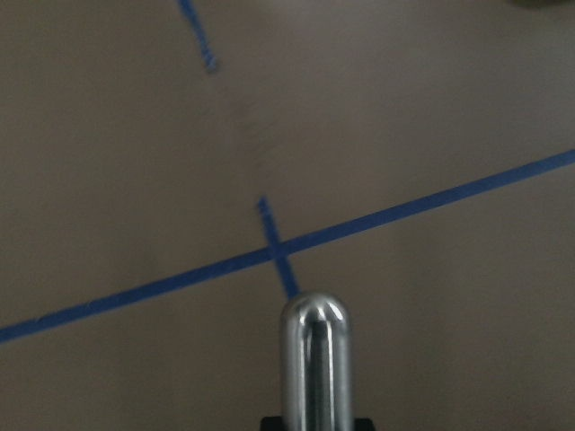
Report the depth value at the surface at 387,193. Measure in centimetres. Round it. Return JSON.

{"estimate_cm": 30}

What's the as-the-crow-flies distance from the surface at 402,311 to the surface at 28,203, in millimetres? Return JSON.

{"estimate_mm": 274}

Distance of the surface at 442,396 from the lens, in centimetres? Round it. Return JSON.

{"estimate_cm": 28}

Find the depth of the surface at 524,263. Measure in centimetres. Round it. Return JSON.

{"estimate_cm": 30}

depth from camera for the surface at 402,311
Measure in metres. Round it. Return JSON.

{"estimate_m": 0.29}

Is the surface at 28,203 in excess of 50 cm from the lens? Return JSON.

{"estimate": false}

